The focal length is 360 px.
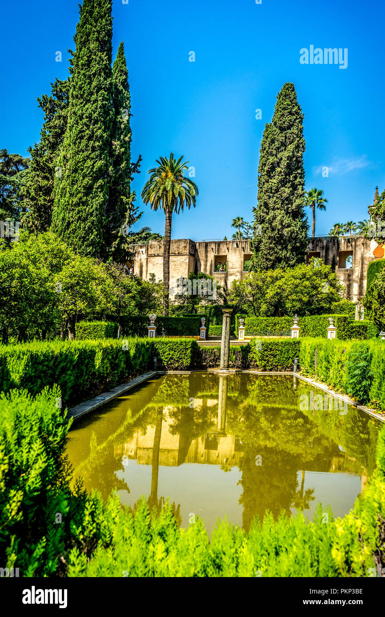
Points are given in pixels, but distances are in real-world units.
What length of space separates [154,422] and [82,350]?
2.65 m

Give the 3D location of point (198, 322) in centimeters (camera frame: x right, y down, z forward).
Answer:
(46, 103, 2548)

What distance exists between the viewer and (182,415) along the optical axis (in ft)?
27.5

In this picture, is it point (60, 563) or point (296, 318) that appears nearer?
point (60, 563)

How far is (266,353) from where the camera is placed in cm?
1673

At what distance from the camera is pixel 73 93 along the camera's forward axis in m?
20.6

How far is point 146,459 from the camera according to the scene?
567 centimetres

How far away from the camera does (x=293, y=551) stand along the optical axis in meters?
1.86

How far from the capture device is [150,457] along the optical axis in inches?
227

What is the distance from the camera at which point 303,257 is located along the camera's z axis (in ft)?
99.1

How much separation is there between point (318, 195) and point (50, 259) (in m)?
38.0

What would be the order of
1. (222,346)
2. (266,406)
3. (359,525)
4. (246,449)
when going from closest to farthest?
(359,525) → (246,449) → (266,406) → (222,346)

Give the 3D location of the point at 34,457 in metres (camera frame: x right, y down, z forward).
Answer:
(-1.20, 1.14, 2.72)

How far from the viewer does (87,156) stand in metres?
20.2

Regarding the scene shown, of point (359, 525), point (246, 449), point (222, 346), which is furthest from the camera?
point (222, 346)

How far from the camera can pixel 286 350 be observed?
54.6 feet

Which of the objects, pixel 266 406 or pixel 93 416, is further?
pixel 266 406

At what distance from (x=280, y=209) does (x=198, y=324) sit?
484 inches

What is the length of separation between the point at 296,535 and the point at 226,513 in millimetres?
2150

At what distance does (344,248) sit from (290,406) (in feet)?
94.4

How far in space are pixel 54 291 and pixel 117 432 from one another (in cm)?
728

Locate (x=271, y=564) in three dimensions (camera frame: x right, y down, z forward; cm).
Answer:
(40, 129, 179)

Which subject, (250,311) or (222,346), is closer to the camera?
(222,346)
